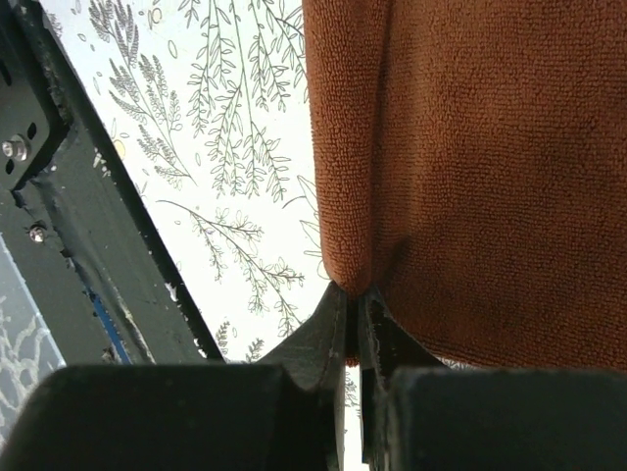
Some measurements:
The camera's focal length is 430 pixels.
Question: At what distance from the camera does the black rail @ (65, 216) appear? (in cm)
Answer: The depth is 25.6cm.

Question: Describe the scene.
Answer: A dark gripper holds the edge of a reddish-brown, towel-like cloth over a white surface printed with leafy sprigs. A worn black metal frame with bolts runs along the left side, with a grey patterned surface beyond it.

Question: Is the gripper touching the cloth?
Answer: Yes, its fingertips are pinching the edge of the cloth.

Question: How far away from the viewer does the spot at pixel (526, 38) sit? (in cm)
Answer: Looks like 10.7cm.

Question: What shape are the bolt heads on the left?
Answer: Small and round.

